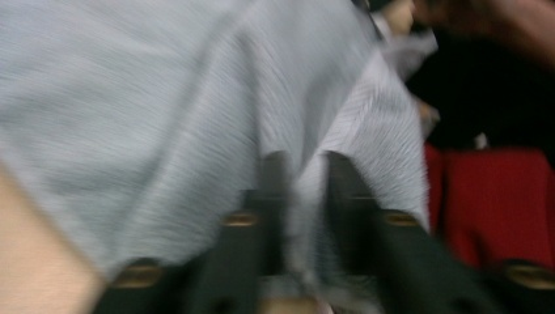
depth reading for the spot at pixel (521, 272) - 6 cm
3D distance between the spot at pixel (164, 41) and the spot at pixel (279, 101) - 10 cm
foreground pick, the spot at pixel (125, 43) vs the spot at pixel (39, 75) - the spot at pixel (39, 75)
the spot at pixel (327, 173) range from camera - 10 cm
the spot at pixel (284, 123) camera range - 14 cm
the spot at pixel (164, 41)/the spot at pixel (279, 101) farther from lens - the spot at pixel (164, 41)
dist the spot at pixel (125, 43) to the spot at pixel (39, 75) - 5 cm
